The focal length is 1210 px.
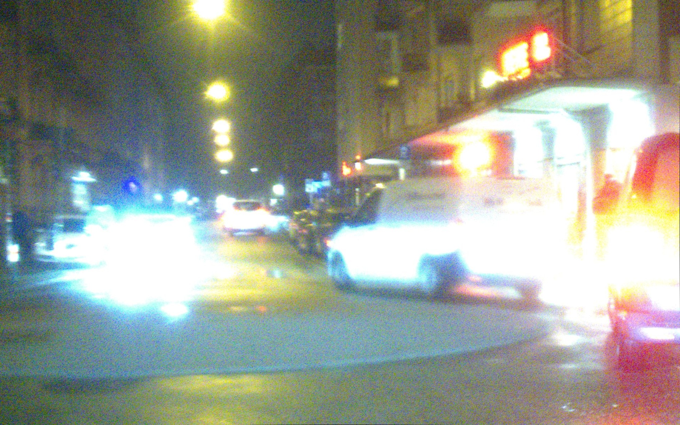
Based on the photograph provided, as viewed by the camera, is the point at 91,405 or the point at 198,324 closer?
the point at 91,405

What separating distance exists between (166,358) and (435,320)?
3.92 meters

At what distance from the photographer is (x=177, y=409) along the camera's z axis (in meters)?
8.58

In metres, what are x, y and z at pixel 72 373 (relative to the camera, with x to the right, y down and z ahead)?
(-2.20, 1.37, 10.08)

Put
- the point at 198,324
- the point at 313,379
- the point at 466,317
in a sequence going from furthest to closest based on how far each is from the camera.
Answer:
the point at 466,317
the point at 198,324
the point at 313,379

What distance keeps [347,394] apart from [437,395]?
2.29 feet

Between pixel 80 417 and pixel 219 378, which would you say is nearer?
pixel 80 417

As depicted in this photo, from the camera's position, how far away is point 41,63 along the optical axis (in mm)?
51343

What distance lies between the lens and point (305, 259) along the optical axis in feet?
113

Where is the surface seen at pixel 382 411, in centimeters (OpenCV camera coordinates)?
(32, 141, 850)

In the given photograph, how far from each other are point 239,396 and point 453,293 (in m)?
8.36

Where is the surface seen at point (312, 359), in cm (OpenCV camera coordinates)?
(-23, 134, 1080)

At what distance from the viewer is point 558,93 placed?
23822 millimetres

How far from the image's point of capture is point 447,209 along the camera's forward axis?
17.6m

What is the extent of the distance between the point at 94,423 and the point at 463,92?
35.0m

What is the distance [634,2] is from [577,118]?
4.25 meters

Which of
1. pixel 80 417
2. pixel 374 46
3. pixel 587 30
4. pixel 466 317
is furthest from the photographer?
pixel 374 46

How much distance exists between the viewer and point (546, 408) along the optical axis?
8509 millimetres

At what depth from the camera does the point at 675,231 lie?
29.3 ft

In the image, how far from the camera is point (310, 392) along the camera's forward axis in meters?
9.11

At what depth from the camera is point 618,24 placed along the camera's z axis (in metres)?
23.9

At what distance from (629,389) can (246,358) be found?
11.5 ft

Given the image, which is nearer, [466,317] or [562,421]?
[562,421]
